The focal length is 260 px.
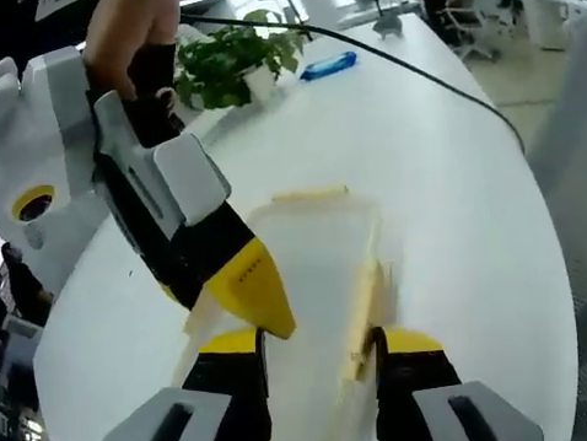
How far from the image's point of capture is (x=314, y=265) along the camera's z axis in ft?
0.77

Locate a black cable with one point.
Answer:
(434, 79)

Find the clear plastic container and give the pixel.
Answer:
(314, 283)

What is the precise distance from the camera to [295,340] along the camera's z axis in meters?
0.19

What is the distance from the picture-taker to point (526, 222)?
0.15 metres

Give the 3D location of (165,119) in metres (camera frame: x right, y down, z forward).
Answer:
(-0.058, -0.044, 0.100)

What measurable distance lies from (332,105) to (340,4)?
14.321 ft

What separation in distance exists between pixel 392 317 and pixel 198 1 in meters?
6.02

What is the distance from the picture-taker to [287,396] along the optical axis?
162 millimetres

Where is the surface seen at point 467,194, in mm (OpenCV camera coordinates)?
(160, -23, 201)

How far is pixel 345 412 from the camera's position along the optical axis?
0.14m

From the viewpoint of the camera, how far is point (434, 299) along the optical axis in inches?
6.36

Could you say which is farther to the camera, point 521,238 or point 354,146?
point 354,146

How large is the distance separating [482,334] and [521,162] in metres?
0.18

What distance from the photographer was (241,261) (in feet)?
0.32

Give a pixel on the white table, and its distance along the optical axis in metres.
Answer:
(454, 197), 0.207 metres

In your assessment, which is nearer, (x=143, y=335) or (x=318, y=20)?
(x=143, y=335)

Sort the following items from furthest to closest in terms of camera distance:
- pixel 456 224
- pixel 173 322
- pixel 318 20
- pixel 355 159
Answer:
pixel 318 20, pixel 355 159, pixel 173 322, pixel 456 224

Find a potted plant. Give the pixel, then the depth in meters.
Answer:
[226,69], 0.567 meters

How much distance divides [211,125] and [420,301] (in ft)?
2.98

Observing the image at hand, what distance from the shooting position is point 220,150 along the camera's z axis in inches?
23.82
